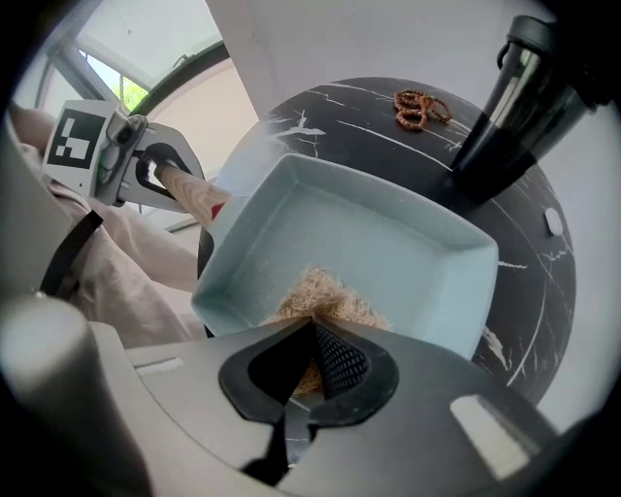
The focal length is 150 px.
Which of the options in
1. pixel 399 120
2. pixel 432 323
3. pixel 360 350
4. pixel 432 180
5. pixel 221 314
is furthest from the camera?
pixel 399 120

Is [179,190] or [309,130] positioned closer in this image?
[179,190]

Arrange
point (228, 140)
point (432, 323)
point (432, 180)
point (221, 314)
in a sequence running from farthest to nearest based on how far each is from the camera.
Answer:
point (228, 140) > point (432, 180) > point (221, 314) > point (432, 323)

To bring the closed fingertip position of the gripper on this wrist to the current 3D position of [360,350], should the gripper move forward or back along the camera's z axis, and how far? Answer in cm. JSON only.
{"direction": "back", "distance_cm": 4.8}

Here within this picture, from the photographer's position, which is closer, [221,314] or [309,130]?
[221,314]

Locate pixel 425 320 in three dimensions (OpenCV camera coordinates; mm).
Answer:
(90, 58, 90)

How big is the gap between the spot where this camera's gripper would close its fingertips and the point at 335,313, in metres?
0.03

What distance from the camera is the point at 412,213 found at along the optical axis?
10.5cm

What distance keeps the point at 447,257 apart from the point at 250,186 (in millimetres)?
220

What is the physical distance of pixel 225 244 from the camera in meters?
0.11

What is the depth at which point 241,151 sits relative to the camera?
0.651 ft

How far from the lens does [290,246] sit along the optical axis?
0.430ft

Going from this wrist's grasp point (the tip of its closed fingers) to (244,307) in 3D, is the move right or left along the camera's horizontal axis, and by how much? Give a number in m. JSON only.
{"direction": "left", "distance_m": 0.054}

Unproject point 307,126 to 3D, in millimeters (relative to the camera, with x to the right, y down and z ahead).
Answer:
(-6, -183, 189)

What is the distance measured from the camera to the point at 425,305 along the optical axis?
0.311 feet

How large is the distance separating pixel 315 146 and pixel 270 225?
0.408ft

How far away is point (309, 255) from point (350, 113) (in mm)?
241

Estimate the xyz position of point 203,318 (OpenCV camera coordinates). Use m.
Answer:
(-0.084, 0.057, 0.093)

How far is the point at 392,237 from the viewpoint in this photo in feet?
0.39

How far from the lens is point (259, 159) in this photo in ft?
0.60

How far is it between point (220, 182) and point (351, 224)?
0.19m

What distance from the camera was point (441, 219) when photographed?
91 mm

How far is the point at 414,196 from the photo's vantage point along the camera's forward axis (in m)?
0.09

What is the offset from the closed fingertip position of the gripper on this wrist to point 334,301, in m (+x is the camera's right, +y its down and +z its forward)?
(0.026, -0.008, 0.008)

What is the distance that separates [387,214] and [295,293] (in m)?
0.11

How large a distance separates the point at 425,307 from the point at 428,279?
2.3 cm

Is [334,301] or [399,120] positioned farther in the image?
[399,120]
